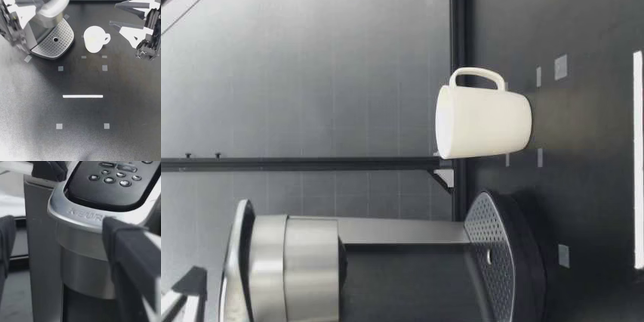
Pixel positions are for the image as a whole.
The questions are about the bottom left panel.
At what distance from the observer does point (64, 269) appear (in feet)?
1.272

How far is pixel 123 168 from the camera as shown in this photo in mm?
374

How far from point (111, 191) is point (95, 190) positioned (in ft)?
0.049

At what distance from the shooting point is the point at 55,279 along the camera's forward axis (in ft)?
1.593

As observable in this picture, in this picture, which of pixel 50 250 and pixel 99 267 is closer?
pixel 99 267

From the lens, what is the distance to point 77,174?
14.33 inches

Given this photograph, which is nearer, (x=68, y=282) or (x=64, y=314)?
(x=68, y=282)

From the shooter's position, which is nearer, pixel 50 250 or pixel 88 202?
pixel 88 202

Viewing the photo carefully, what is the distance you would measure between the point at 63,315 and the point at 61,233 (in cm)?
20.7

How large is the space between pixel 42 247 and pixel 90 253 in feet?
0.435

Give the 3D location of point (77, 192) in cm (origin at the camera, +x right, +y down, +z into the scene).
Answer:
(-0.3, -4.6, 34.1)

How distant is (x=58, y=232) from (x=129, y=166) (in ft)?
0.337

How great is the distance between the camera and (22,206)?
3.222 feet

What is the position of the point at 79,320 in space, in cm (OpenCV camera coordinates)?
(-0.1, 11.0, 51.6)

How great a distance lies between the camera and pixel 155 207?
34.6 cm

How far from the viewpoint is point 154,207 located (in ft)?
1.125

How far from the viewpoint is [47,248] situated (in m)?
0.460
